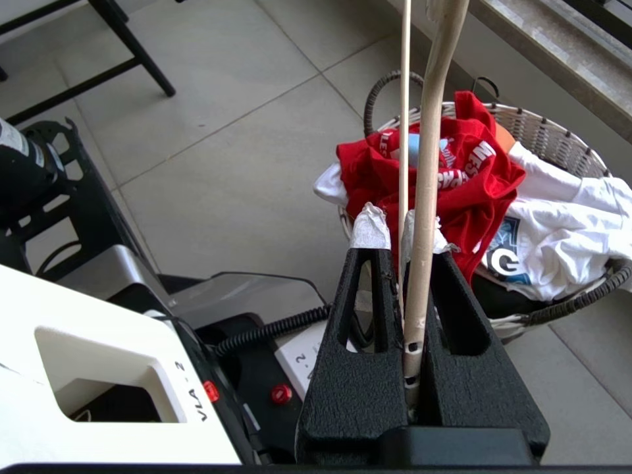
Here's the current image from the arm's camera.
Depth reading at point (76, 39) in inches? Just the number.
53
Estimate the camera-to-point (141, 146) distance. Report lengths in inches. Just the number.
45
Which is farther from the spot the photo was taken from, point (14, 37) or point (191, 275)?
point (14, 37)
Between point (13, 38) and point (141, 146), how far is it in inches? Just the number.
26
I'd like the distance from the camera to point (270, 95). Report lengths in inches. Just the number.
45
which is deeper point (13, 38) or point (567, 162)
point (13, 38)
